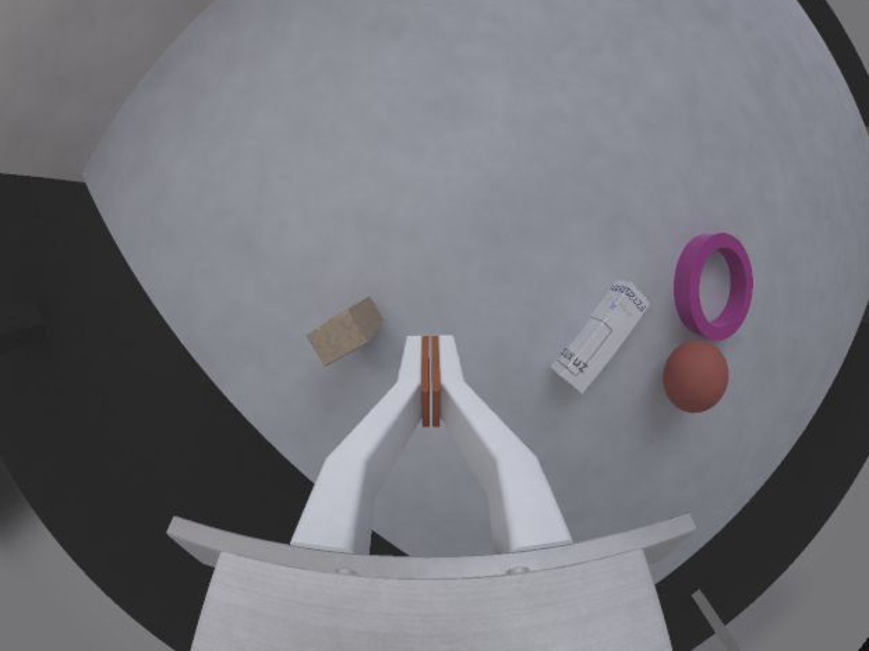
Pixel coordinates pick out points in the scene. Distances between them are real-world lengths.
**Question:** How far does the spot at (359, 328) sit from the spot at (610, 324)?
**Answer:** 19 cm

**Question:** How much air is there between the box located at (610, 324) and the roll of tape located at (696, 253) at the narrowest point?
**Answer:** 5 cm

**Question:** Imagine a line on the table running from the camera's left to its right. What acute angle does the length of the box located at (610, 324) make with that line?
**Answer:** 52°

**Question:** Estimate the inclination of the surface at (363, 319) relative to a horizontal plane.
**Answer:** 90°

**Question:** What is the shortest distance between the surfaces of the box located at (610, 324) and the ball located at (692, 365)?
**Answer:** 5 cm

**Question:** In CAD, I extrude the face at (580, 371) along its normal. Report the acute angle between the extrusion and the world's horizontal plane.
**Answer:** 90°

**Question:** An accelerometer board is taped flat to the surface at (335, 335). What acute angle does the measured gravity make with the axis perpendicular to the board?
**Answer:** 0°

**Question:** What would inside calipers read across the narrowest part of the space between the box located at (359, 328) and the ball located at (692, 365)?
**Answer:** 25 cm

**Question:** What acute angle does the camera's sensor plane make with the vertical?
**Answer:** 78°

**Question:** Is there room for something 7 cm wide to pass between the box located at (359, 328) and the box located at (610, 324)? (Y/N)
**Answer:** Y

